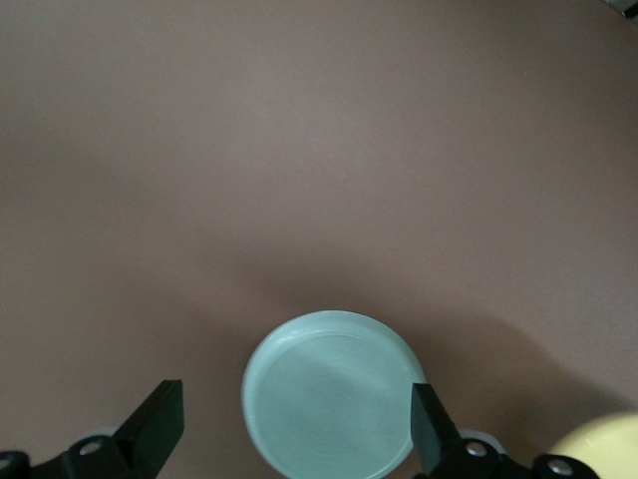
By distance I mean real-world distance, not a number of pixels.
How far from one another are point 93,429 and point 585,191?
54.3 cm

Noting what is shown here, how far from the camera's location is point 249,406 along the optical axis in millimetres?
370

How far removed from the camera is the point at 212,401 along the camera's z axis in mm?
394

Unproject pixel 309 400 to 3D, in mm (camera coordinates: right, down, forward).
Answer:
(-12, 149, 365)

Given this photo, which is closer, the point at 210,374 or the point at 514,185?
the point at 514,185

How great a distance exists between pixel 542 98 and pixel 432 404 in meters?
0.334

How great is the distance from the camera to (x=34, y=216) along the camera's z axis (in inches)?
14.74

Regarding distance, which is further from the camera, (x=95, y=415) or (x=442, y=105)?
(x=95, y=415)

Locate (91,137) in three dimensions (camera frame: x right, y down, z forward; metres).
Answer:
(-0.220, -0.101, 0.365)

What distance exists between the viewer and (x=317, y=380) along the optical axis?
36.4 cm

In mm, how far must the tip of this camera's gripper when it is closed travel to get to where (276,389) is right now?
218

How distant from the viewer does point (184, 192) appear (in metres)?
0.369

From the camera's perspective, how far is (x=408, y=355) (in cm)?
36.6

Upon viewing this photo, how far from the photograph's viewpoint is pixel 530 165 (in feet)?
1.176

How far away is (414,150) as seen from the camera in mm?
360

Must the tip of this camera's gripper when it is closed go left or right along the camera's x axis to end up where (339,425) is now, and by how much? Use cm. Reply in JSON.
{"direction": "right", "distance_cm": 2.7}

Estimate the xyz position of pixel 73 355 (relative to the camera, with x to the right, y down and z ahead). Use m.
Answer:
(-0.253, 0.114, 0.390)

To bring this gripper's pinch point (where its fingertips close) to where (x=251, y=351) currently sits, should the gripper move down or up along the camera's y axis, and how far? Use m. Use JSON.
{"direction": "down", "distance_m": 0.046}

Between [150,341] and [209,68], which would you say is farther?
[150,341]

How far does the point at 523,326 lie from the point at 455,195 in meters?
0.147

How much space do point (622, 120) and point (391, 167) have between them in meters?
0.215

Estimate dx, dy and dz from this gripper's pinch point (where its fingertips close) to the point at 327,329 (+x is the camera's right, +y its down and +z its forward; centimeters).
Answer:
(1.5, 1.9, 19.9)

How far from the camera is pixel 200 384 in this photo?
0.392 m

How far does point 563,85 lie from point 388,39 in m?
0.165

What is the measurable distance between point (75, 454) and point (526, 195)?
0.381m
